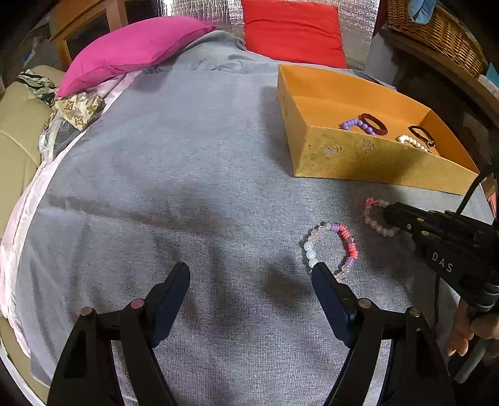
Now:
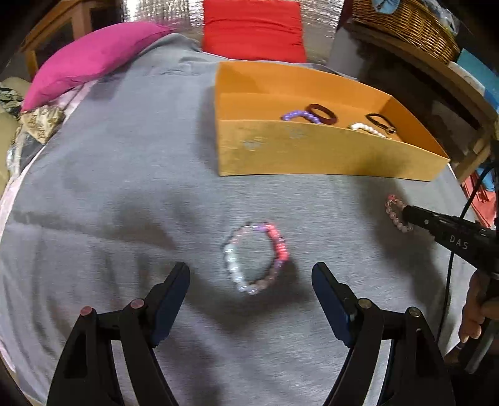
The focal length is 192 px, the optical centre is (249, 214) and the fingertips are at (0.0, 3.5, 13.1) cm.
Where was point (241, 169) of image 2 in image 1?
[314, 172]
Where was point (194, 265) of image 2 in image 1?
[273, 260]
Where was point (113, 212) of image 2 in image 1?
[177, 203]
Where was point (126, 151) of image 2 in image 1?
[184, 144]
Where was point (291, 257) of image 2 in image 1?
[359, 256]
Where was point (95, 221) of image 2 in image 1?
[156, 211]
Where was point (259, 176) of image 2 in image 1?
[327, 180]
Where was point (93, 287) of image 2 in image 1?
[153, 280]
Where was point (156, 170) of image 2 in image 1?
[222, 165]
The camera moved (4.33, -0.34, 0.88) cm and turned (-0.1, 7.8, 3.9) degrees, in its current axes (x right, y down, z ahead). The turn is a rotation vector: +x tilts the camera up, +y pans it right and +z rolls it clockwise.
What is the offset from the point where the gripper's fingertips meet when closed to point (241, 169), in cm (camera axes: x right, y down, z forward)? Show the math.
In image 1: (314, 172)
Lens distortion: too large to triangulate
Depth ~ 17.3 cm
Right of the camera ~ -0.8 cm
Down from the camera ~ -4.2 cm
From the fingertips = (right, down, depth) - fingertips = (-0.8, -4.2, 17.3) - (0.0, 3.5, 13.1) = (-0.8, -7.7, 4.2) cm
Would closing now pinch that exact spot? no
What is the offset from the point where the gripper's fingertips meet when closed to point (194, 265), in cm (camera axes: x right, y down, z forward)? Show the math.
In image 1: (273, 260)
Lens distortion: small
Without the rotation = (273, 260) rotated by (0.1, -7.8, -3.9) degrees = (250, 258)
Parallax in x = 250 - 194 = 56 px
Pixels from centre = 250 - 249 = 1 px
Depth = (focal length * move right - pixels from centre * move ahead) / parallax = (192 * 4.33 - 1 * 0.88) / 56 = (831.36 - 0.88) / 56 = 830.48 / 56 = 14.8 cm
Right of the camera ~ -4.5 cm
Down from the camera ~ 4.2 cm
From the fingertips = (right, down, depth) - fingertips = (-4.5, 4.2, 14.8) - (0.0, 3.5, 13.1) = (-4.5, 0.7, 1.7) cm
Would closing now pinch that exact spot? no
